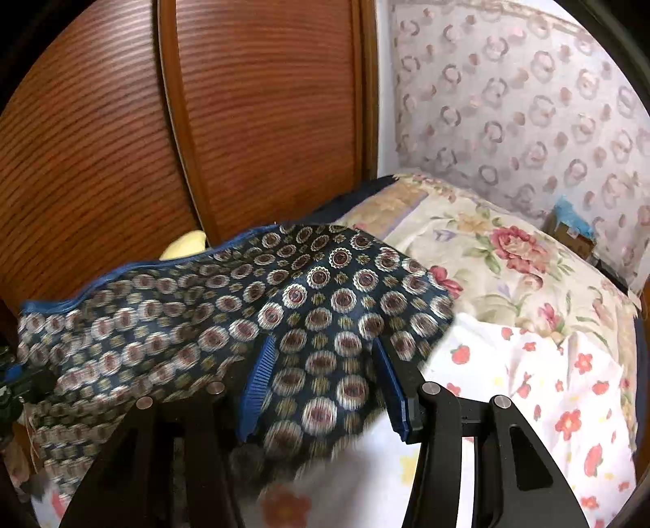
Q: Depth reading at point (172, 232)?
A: About 63.0 cm
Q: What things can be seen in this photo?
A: A dark patterned cloth with blue edging, floral bedding, a white cloth with red prints, curved wooden panels, a patterned curtain or wall covering, a small box with something blue on it, and black gripper jaws.
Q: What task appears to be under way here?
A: The gripper seems to be handling or arranging a piece of fabric on a bed.
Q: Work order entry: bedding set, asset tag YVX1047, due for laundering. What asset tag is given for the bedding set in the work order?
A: YVX1047
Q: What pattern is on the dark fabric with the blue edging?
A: Rows of pale oval medallions
